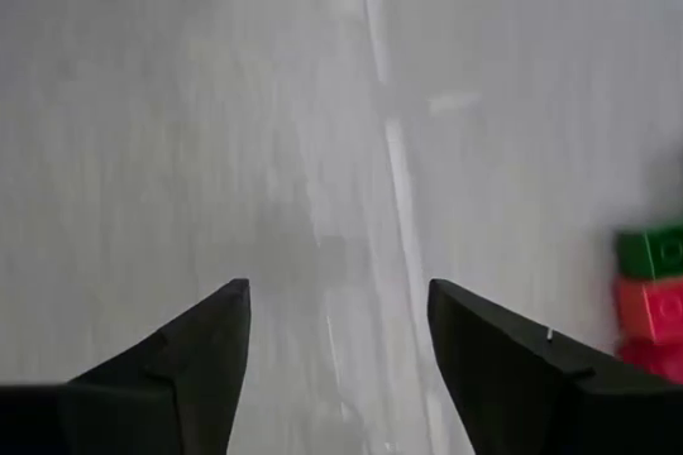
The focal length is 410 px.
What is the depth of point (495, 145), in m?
0.261
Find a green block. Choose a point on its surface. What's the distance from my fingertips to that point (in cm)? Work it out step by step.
Where the fingertips would meet: at (340, 298), depth ≈ 10.9 cm
Green block: at (660, 252), depth ≈ 24.2 cm
Forward = object depth - fingertip depth = 24.2 - 10.9 = 13.3 cm
Right of the fingertips ≈ 20.4 cm
Down from the fingertips ≈ -0.4 cm
Straight-line distance = √(forward² + right² + down²) = √(13.3² + 20.4² + (-0.4)²) = 24.4 cm
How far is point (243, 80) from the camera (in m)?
0.257
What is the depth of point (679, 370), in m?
0.234
